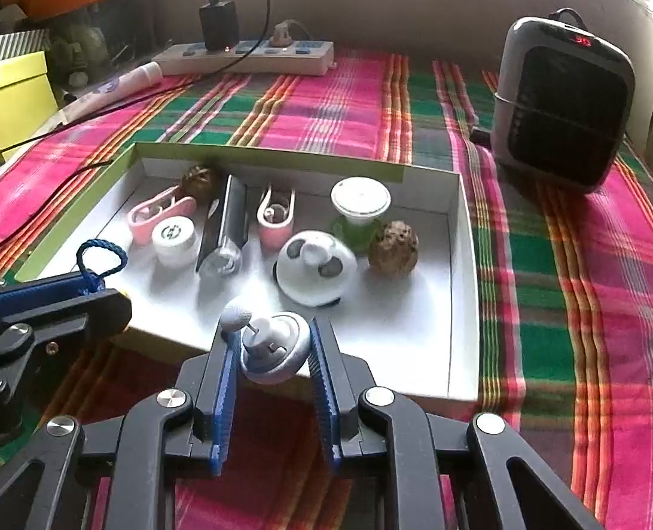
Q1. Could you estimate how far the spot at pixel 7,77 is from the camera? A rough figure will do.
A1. Depth: 27 centimeters.

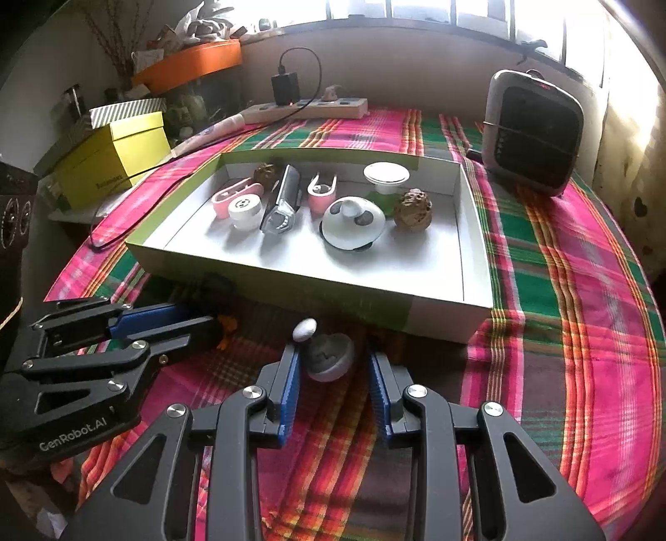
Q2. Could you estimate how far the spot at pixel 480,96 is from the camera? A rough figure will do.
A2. Depth: 38 centimeters.

